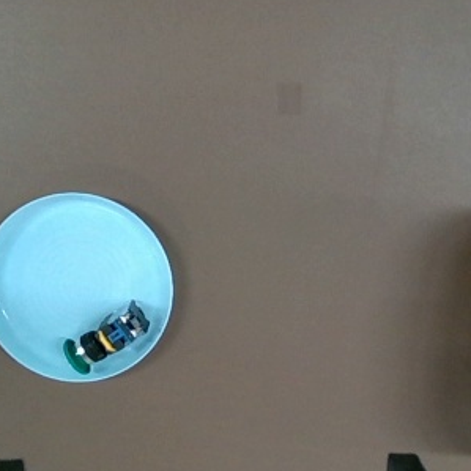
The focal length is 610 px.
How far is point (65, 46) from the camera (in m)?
0.57
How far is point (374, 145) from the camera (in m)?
0.59
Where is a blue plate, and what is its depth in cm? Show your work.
Location: (40, 279)
Opposite edges: (76, 192), (76, 381)
Size in the image = 381 - 192 = 189 px
True size ~ 18.2 cm
Distance from the camera = focal length * true size / size in the image = 610 * 18.2 / 189 = 58.7 cm
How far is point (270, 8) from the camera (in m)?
0.57
